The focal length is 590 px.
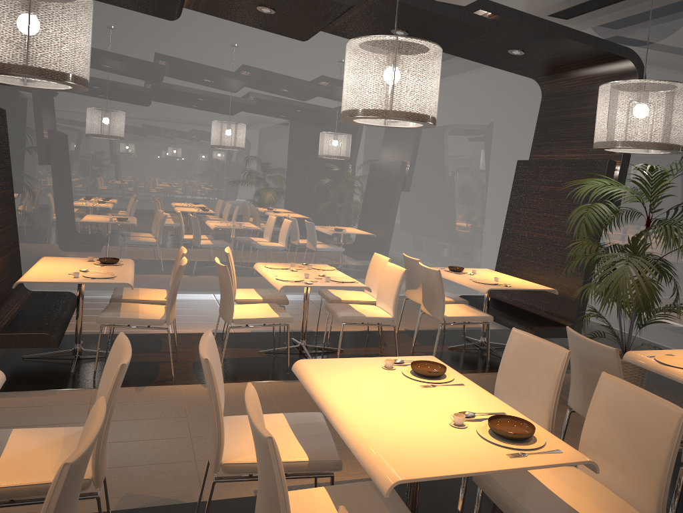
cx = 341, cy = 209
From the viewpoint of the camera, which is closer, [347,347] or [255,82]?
[347,347]

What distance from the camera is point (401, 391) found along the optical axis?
2501 mm

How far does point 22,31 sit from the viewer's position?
2885mm

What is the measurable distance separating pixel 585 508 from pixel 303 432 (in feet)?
3.81

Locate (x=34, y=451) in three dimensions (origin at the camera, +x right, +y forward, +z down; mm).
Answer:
(-1185, 2276, 932)

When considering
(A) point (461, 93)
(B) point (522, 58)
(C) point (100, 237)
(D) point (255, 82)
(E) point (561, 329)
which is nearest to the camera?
(E) point (561, 329)

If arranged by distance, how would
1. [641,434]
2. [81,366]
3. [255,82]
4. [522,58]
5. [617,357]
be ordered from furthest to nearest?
[255,82], [522,58], [81,366], [617,357], [641,434]

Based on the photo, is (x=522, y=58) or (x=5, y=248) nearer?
(x=5, y=248)

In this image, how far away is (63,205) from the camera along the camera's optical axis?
673 cm

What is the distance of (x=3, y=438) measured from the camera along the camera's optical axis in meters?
2.35

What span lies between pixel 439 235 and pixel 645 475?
244 inches

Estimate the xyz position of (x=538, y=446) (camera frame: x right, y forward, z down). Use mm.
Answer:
(683, 2044, 818)

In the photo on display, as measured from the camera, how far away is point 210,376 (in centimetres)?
230

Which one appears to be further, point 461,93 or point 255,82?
point 461,93

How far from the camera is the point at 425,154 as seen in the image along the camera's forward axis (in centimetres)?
815

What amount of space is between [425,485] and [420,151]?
5493 millimetres

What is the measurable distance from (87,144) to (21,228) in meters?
1.18

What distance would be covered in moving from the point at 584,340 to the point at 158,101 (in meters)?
5.54

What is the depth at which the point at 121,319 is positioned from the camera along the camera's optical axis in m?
4.33

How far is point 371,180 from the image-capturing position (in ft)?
26.0

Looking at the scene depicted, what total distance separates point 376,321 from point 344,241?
9.59 feet

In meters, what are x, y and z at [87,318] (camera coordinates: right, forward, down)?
(-2.57, 5.96, 1.10)

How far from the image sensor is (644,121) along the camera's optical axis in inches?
168
